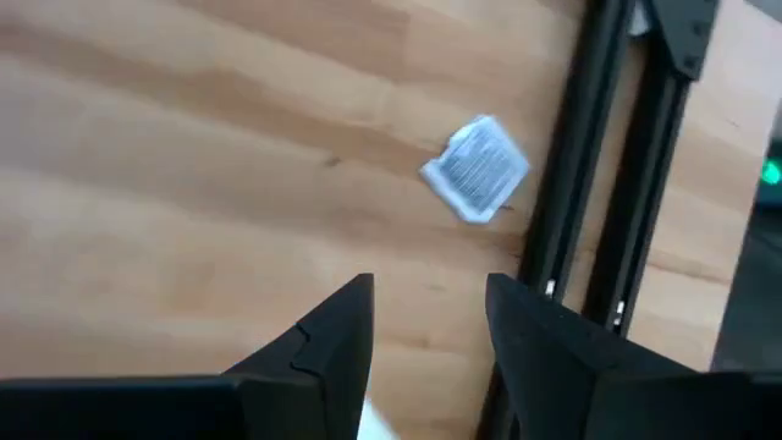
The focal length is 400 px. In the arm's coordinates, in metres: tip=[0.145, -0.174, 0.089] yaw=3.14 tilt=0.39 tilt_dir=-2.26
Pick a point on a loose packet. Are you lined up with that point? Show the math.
Loose packet: at (475, 170)
Going straight down, the gripper lands at: (368, 242)
Error right in the picture ≈ 0.062 m
Error up in the picture ≈ 0.040 m
Picture right, in the arm's axes = (cos(yaw), sin(yaw)) = (cos(3.14), sin(3.14)) = (-1.000, 0.002)
Picture up, in the arm's axes = (-sin(yaw), cos(yaw)) = (-0.002, -1.000)
Move = error right * picture right + error up * picture up = 0.062 * (-1.000, 0.002) + 0.040 * (-0.002, -1.000) = (-0.062, -0.040) m
Goal = tip + move = (0.145, -0.174) + (-0.062, -0.040) = (0.083, -0.214) m
Distance to move = sqrt((-0.062)^2 + (-0.040)^2) = 0.074 m
Lined up (within 0.02 m)? 0.074 >= 0.02, so no
